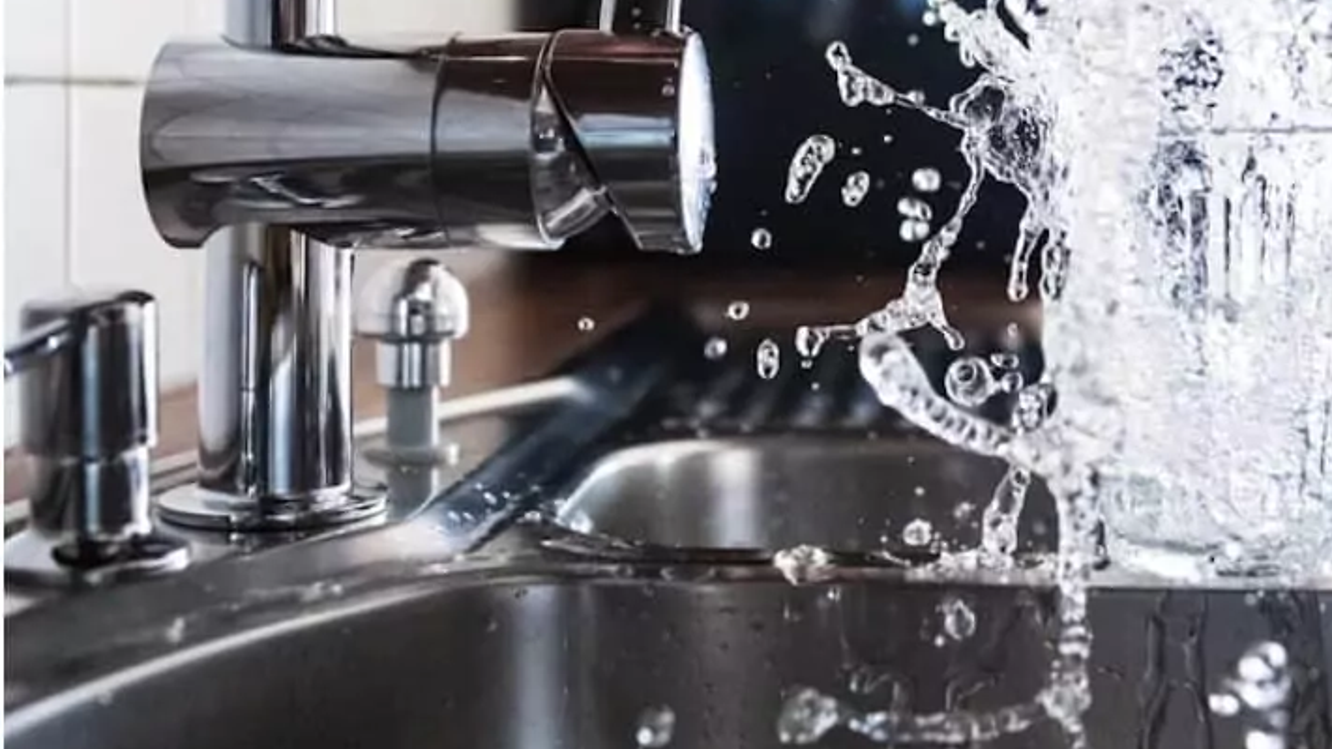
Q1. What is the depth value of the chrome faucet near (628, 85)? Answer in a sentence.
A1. From the viewpoint of this photo, the chrome faucet near (628, 85) is 0.682 metres away.

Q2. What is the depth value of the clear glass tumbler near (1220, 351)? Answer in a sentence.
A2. Judging by eye, the clear glass tumbler near (1220, 351) is 0.745 metres from the camera.

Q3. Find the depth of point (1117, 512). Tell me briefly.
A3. Point (1117, 512) lies at roughly 0.745 metres from the camera.

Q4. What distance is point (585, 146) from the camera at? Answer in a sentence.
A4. From the viewpoint of this photo, point (585, 146) is 0.683 metres away.

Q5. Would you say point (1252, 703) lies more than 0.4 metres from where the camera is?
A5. Yes.

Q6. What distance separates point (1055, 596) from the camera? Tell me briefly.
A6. The camera is separated from point (1055, 596) by 0.691 metres.

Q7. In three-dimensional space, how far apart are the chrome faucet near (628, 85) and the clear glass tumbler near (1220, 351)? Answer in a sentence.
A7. The direct distance between the chrome faucet near (628, 85) and the clear glass tumbler near (1220, 351) works out to 0.159 metres.

